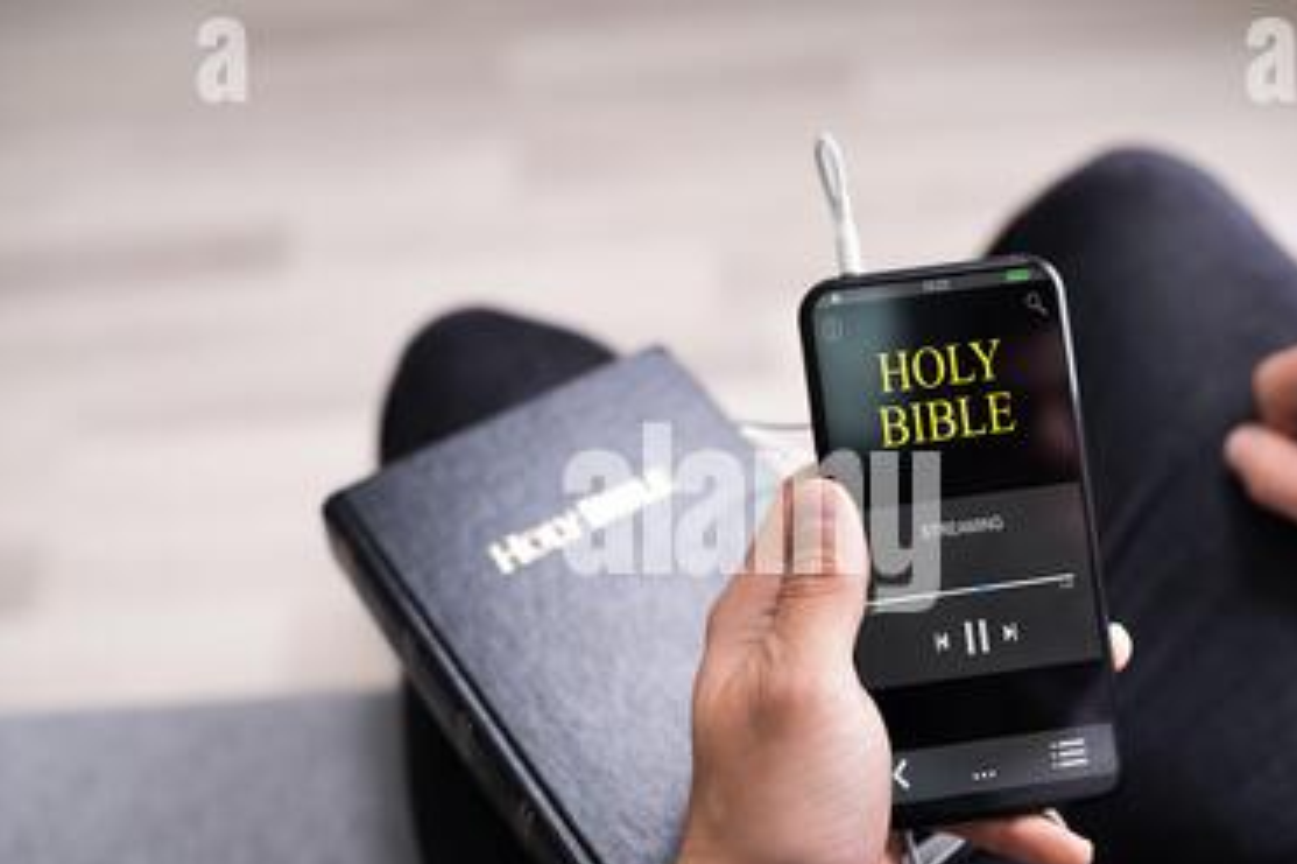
**Question:** How wide must the gripper open to fit around the smartphone, in meters? Tell me briefly.
**Answer:** 0.062 m, roughly.

**Question:** Okay, and how long is the smartphone, in meters? Answer in a sentence.
**Answer:** That's around 0.153 m.

**Question:** Could you work out the distance between the smartphone at [970, 529] and the black bible book at [564, 603], in meters? Answer in a sentence.
**Answer:** It comes to 0.124 m.

